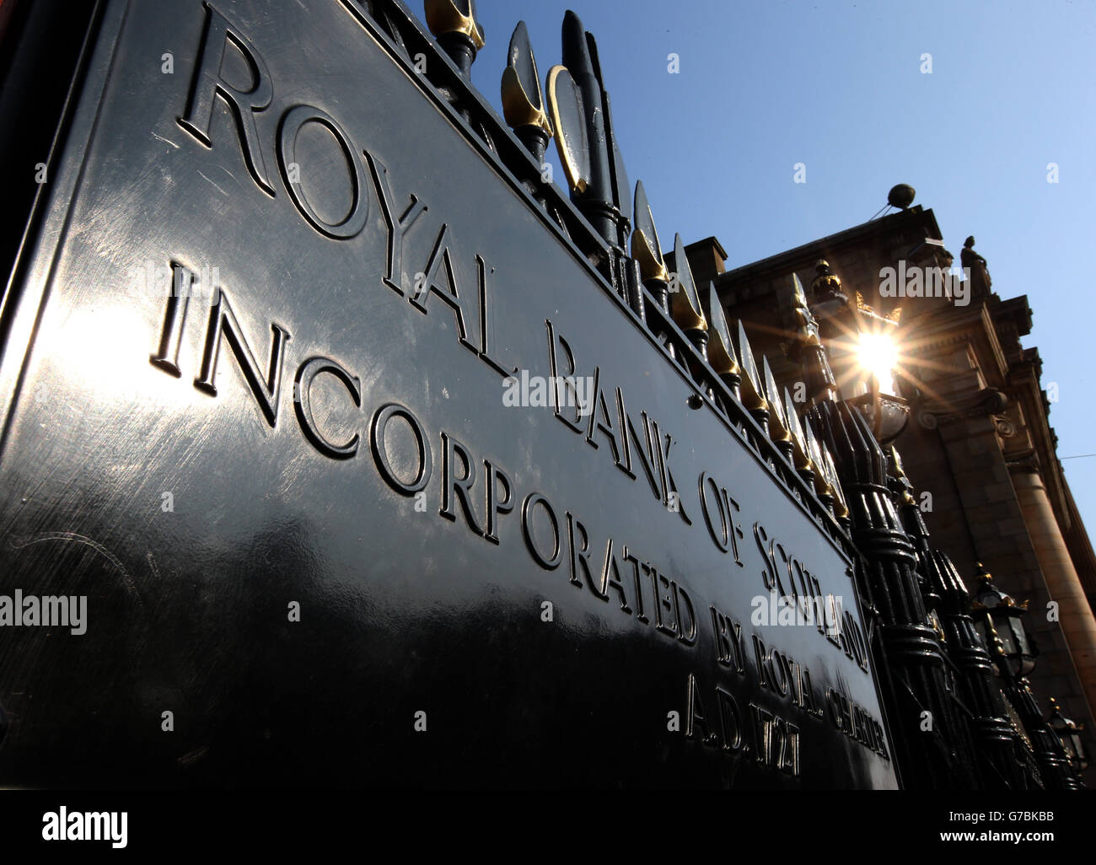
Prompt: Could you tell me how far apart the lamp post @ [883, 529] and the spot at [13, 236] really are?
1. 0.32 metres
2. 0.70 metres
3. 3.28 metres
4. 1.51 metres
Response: 3

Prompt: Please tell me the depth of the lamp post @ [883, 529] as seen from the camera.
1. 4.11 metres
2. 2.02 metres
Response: 1

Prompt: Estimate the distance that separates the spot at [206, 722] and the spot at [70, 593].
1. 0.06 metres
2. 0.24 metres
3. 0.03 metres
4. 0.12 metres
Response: 2

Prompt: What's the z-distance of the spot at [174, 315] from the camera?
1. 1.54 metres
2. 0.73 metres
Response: 1

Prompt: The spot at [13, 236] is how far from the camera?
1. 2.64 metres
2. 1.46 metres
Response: 2

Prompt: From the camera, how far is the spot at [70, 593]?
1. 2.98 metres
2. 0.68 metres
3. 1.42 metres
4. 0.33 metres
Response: 3

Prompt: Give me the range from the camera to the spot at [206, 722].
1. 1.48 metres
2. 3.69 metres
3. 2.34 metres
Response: 1

